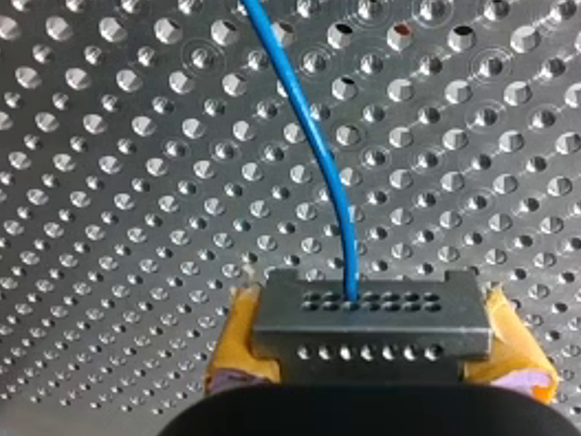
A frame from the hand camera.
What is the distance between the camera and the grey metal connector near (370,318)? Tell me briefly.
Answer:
Roughly 12.8 cm.
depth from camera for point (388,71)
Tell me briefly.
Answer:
About 22.7 cm from the camera.
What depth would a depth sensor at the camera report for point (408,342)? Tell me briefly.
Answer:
Point (408,342) sits about 12.5 cm away.
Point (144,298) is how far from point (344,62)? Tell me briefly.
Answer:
It comes to 17.5 cm.
